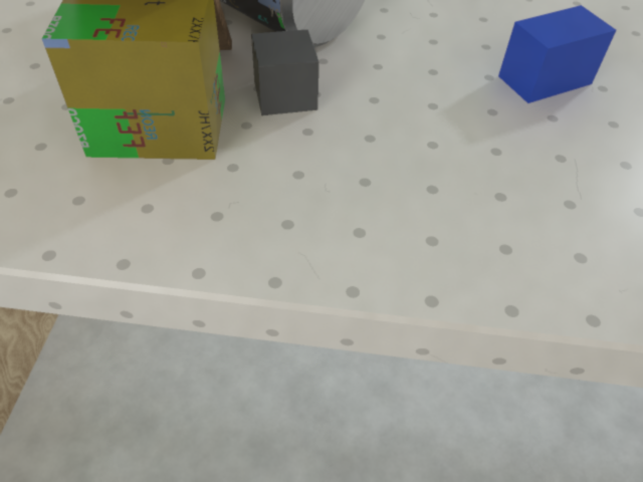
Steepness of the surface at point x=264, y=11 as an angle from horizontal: 74 degrees
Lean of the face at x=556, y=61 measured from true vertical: 0 degrees
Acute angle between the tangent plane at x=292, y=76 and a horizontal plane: 90 degrees
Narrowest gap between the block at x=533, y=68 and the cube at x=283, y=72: 0.105 m
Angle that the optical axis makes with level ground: 50 degrees
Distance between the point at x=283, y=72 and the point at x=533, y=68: 0.128 m
